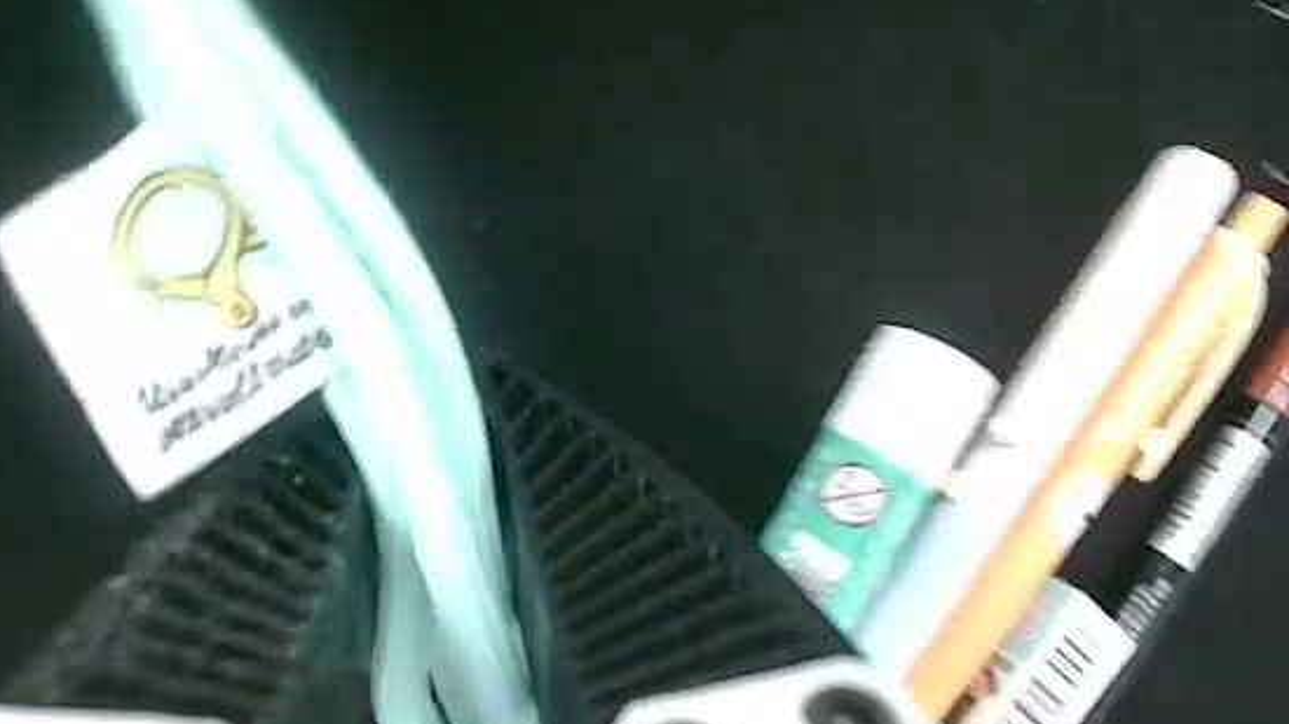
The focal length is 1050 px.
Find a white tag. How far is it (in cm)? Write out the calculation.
Location: (176, 324)
Opposite edges: (73, 175), (247, 436)
Size in the image = √((247 - 73)² + (436 - 175)²) = 314 px
Real size ≈ 3.2 cm
Distance = focal length × real size / size in the image = 1050 × 3.2 / 314 = 10.7 cm
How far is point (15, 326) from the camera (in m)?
0.172
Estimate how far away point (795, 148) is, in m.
0.182
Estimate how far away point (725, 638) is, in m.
0.090
